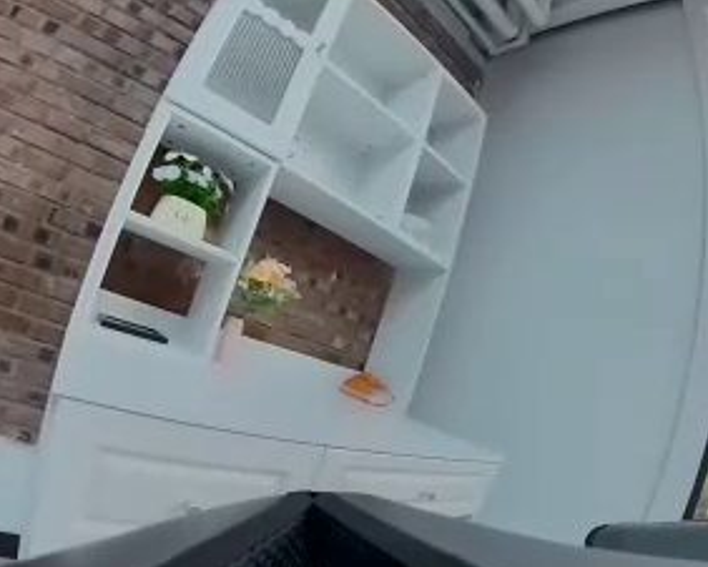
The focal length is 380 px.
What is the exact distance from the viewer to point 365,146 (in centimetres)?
130.9

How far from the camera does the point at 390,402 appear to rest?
1255 mm

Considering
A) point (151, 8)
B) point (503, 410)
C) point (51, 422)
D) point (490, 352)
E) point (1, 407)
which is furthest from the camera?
point (490, 352)

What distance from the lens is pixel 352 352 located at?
4.891 ft

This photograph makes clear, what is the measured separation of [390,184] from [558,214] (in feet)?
2.41

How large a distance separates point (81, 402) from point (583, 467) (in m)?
1.33

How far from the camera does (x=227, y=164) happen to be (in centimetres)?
90.8

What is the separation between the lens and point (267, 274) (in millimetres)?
913

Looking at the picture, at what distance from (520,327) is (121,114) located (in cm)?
149.5

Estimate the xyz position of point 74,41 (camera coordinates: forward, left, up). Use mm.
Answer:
(785, 739, 682)

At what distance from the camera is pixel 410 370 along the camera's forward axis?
4.163ft

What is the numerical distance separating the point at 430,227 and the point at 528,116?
89.1 centimetres

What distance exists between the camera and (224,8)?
2.449 ft

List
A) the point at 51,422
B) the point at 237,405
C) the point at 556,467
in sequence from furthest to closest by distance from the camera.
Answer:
the point at 556,467, the point at 237,405, the point at 51,422

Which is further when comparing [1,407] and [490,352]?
[490,352]

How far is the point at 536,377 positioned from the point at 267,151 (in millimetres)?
1139

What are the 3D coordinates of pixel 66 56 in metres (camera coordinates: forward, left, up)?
(0.779, 0.752, 0.633)

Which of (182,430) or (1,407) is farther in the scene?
(1,407)

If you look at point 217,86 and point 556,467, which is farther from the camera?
point 556,467

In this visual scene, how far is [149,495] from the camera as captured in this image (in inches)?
15.56

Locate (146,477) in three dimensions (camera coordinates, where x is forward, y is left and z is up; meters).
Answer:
(0.393, 0.255, -0.242)

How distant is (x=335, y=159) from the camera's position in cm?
128.7

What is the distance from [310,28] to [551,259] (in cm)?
114.4
